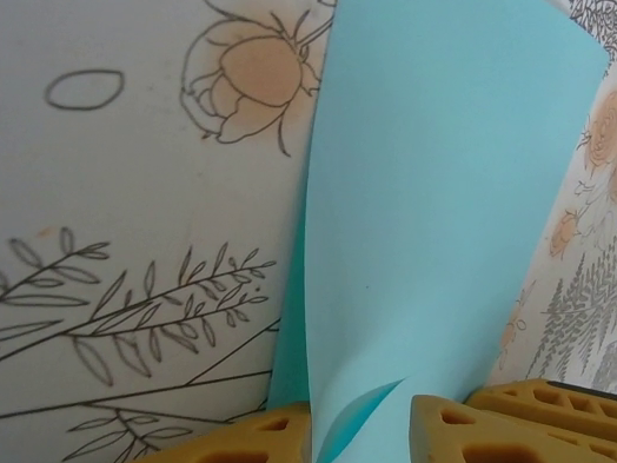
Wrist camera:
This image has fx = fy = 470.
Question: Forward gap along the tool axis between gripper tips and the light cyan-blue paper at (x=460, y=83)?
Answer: 1.3in

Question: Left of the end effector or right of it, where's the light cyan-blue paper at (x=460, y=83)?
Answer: Right

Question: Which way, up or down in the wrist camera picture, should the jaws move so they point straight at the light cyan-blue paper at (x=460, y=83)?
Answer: Up

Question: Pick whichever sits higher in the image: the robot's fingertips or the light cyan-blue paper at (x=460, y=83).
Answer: The light cyan-blue paper at (x=460, y=83)

